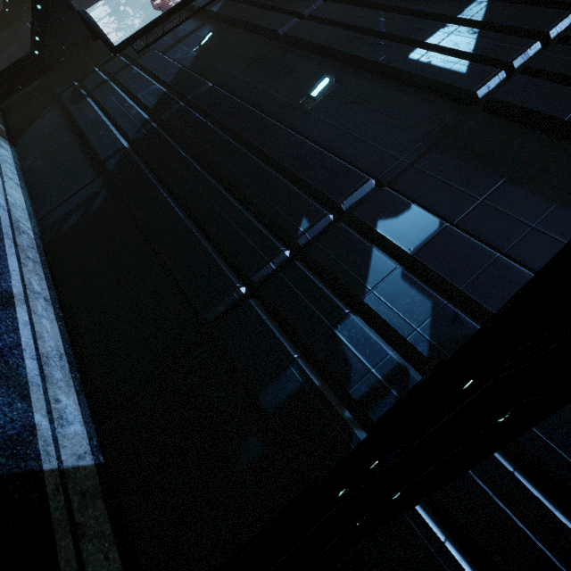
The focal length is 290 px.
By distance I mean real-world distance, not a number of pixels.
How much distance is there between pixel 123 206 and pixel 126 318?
9.85ft

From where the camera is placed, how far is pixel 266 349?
3.92 m

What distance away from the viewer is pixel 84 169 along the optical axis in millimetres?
7898

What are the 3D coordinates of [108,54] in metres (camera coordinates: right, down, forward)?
(-6.75, -8.79, 10.88)

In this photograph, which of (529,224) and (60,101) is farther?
(60,101)

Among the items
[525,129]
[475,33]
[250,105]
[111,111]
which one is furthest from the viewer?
[111,111]

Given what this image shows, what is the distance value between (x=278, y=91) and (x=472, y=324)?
6.82 metres

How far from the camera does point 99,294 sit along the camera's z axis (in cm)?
557

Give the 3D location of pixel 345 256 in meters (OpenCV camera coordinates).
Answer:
(0.89, -0.43, 4.23)

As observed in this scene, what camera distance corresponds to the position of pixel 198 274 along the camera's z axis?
191 inches

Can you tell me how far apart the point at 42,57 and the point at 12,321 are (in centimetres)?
1339

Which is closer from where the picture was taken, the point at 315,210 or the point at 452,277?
the point at 452,277

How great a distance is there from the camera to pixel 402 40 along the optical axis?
6.32 m

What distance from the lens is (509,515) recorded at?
102 inches

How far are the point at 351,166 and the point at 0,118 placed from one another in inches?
554

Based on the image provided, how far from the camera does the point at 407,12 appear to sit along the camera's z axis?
6.77m

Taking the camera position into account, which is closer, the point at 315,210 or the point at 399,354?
the point at 399,354

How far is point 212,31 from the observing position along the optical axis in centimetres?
932

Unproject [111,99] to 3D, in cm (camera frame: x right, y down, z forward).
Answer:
(-549, -586, 899)

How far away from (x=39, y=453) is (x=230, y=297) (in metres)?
2.95

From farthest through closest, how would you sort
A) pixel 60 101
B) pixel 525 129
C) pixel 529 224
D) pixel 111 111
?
1. pixel 60 101
2. pixel 111 111
3. pixel 525 129
4. pixel 529 224

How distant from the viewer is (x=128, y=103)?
855 cm

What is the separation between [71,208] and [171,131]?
318cm
